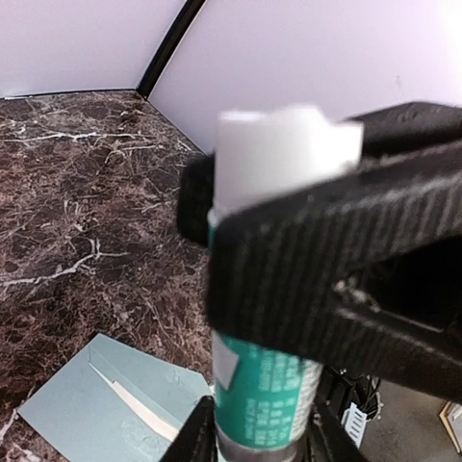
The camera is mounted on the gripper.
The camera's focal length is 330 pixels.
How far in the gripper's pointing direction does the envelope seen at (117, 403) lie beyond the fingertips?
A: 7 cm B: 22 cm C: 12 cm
C: 12 cm
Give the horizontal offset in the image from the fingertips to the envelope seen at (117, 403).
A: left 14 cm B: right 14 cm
A: left 14 cm
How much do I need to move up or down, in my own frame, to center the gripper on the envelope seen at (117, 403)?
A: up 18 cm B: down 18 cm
B: down 18 cm
